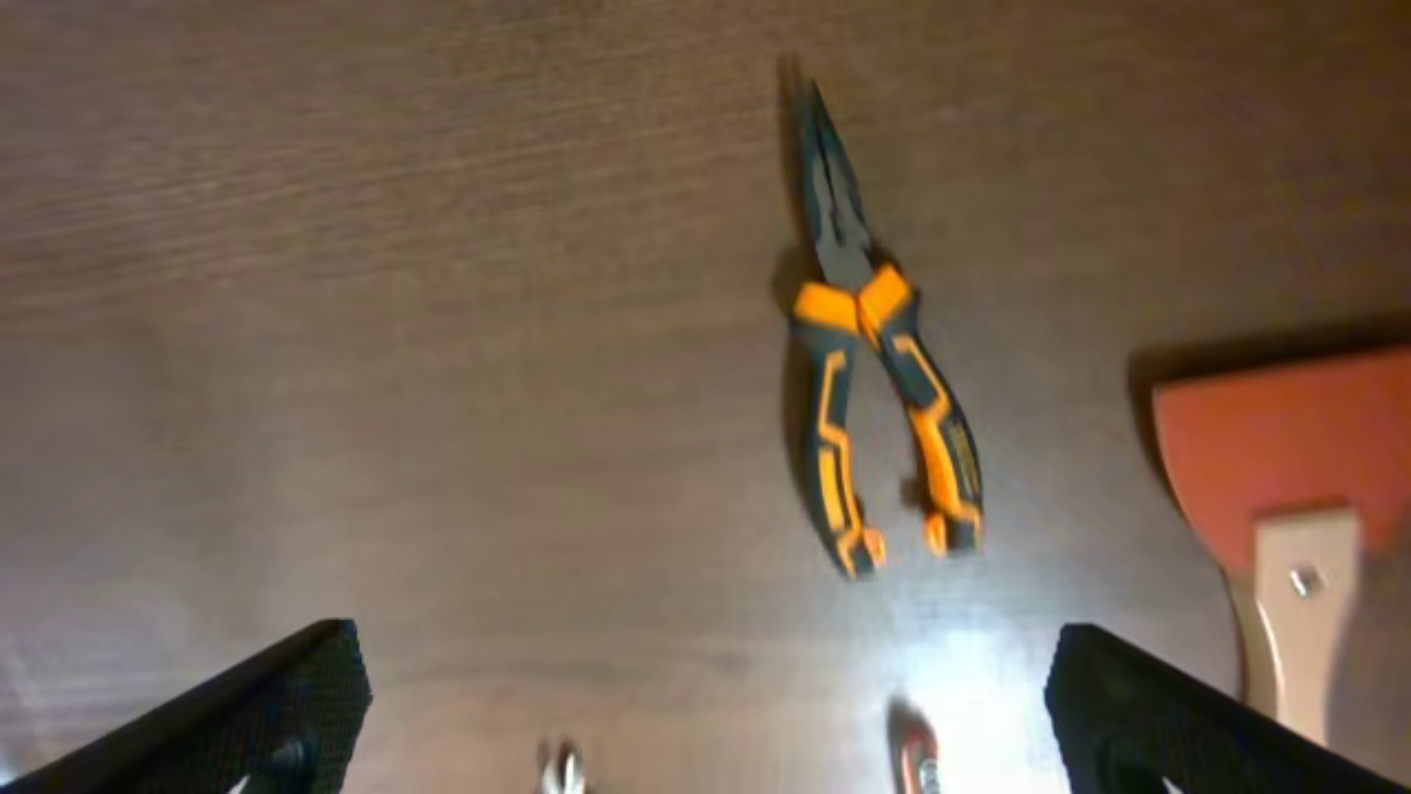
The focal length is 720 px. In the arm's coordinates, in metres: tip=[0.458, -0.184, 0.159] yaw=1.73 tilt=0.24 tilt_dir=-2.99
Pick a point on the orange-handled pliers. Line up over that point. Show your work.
Orange-handled pliers: at (860, 307)
Spot straight below the gripper: (700, 402)
Gap right in the picture ≈ 0.052 m
Gap up in the picture ≈ 0.036 m
Picture right, in the arm's axes = (cos(yaw), sin(yaw)) = (cos(1.73), sin(1.73)) = (-0.159, 0.987)
Picture up, in the arm's axes = (-sin(yaw), cos(yaw)) = (-0.987, -0.159)
Move = gap right × picture right + gap up × picture up = 0.052 × (-0.159, 0.987) + 0.036 × (-0.987, -0.159) = (-0.044, 0.046) m
Goal = tip + move = (0.458, -0.184) + (-0.044, 0.046) = (0.414, -0.138) m
Distance to move = √((-0.044)² + 0.046²) = 0.064 m
Already lined up (within 0.02 m)? 0.064 ≥ 0.02, so no
